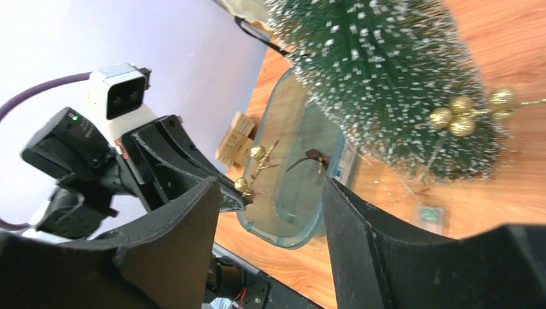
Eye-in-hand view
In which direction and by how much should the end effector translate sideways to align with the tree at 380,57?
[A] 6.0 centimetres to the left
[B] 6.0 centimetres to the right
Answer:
[B]
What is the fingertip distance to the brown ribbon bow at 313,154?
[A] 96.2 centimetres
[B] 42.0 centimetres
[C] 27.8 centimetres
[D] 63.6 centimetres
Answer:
[B]
